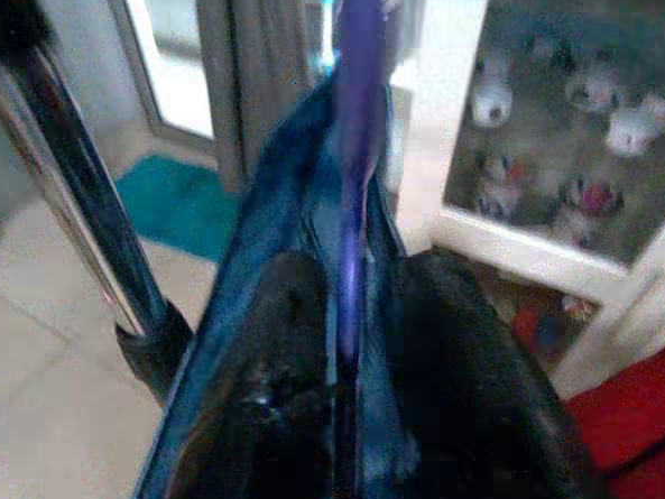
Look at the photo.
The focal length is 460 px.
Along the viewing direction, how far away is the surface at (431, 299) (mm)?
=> Its depth is about 76 mm.
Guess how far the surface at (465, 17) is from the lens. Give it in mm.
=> The surface at (465, 17) sits about 448 mm away.
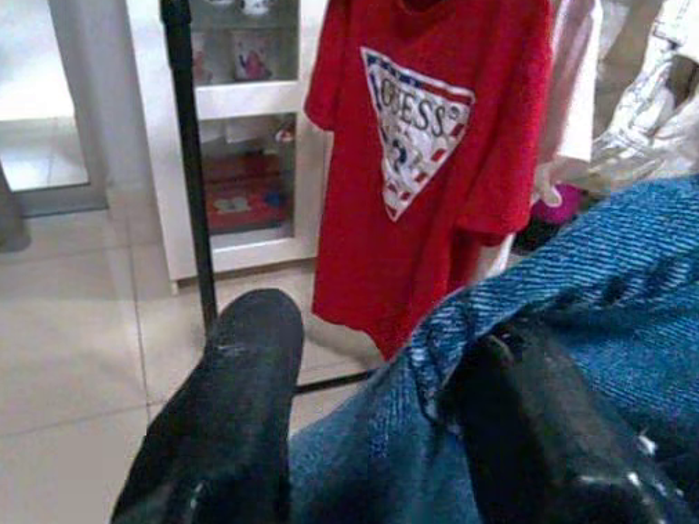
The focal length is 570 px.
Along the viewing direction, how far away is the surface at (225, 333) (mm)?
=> Its depth is about 78 mm.
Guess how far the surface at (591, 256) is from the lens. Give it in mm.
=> The surface at (591, 256) sits about 87 mm away.
